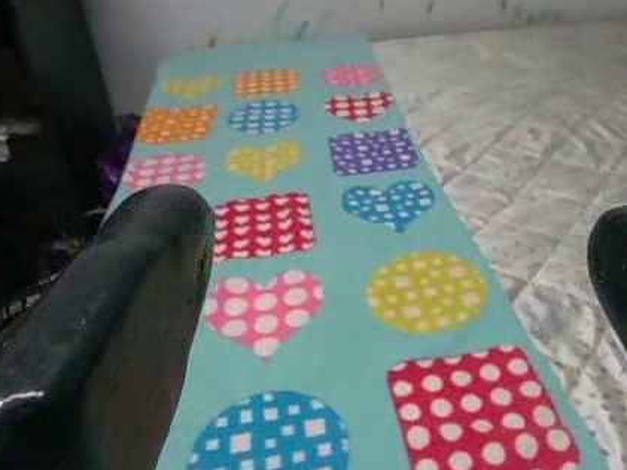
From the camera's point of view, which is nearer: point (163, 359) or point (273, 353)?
Point (163, 359).

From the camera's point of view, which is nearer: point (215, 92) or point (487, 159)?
Point (487, 159).

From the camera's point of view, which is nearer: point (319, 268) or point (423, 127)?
Point (319, 268).

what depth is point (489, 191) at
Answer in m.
Around 0.819 m.

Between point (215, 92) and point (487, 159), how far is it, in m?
Around 0.552 m.

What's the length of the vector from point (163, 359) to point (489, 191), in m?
Around 0.785 m.

